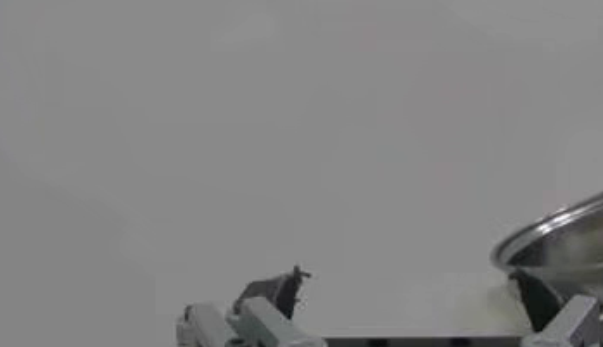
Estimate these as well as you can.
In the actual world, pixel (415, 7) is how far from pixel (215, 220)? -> 31.3 cm.
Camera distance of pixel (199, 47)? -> 61.5 cm.
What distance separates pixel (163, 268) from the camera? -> 61.6 cm.
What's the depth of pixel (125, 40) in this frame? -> 61.8 cm.
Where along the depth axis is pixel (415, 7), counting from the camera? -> 60.6 cm.
